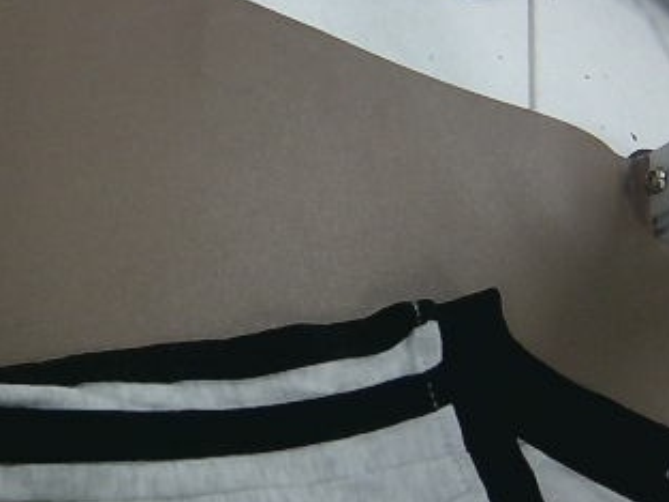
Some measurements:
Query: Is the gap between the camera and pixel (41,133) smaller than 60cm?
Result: yep
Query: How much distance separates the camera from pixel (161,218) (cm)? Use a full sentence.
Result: The camera sees pixel (161,218) at a depth of 26.3cm.
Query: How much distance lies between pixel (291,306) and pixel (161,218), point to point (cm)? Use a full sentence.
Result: Measured in 3D, the distance from pixel (291,306) to pixel (161,218) is 4.3cm.
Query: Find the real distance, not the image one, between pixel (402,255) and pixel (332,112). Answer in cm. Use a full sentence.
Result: A string stretched from pixel (402,255) to pixel (332,112) would measure 5.0cm.
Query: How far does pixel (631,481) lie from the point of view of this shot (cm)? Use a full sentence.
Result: The depth of pixel (631,481) is 30.8cm.
